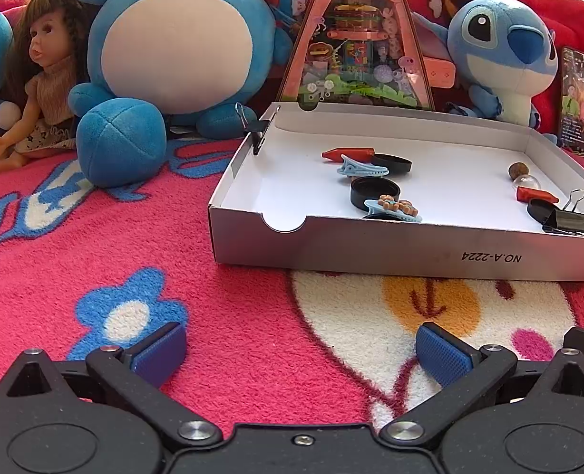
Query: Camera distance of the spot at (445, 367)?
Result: 108 millimeters
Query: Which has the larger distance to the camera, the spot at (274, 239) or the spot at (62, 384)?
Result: the spot at (274, 239)
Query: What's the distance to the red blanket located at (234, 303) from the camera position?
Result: 167 millimeters
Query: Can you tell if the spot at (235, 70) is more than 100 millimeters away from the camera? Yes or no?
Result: yes
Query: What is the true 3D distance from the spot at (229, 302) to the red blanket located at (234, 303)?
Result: 2 millimeters
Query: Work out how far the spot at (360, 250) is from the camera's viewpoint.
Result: 170 millimeters
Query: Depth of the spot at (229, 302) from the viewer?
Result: 167 millimeters
